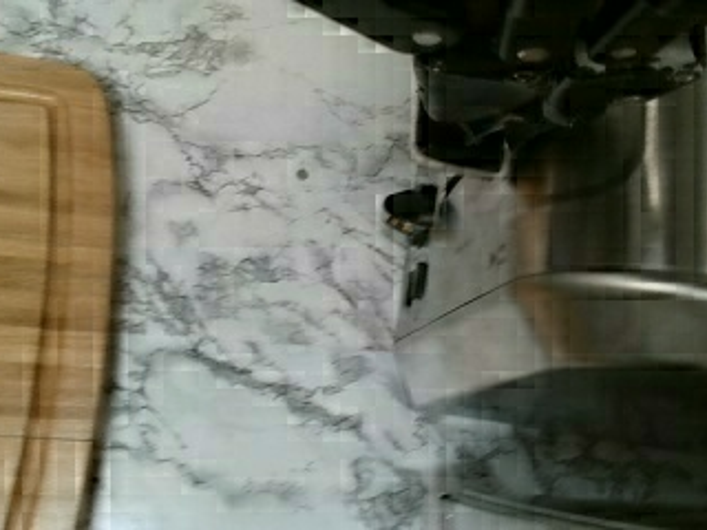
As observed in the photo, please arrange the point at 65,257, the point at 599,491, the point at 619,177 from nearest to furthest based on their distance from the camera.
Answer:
the point at 619,177
the point at 65,257
the point at 599,491

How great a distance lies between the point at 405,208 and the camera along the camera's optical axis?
0.28m

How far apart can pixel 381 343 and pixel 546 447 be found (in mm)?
94

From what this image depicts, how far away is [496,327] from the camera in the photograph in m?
0.20

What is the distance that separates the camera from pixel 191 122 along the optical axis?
338 millimetres

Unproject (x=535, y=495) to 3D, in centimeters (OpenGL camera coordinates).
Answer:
(8.3, -10.5, -30.9)

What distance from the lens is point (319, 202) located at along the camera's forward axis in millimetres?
338

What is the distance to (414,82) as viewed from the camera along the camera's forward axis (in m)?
0.36

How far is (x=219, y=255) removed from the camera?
1.064 ft

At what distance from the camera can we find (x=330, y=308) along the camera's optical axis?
0.33 meters

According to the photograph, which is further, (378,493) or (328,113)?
(328,113)

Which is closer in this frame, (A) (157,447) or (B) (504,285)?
(B) (504,285)

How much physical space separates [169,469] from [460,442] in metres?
0.13

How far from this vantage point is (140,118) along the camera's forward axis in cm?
33.4

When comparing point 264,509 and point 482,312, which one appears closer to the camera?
point 482,312

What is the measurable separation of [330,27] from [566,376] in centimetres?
24.5

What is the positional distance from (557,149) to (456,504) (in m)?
0.13

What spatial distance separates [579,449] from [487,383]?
0.14 m

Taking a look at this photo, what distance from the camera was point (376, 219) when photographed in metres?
0.34

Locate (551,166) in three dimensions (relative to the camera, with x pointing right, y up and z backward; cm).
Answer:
(5.3, 2.6, -18.0)

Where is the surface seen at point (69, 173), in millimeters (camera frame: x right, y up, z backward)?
(-125, 40, -305)

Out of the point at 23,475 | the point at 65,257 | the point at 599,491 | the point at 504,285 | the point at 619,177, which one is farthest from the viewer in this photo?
the point at 599,491

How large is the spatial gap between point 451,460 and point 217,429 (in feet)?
0.35
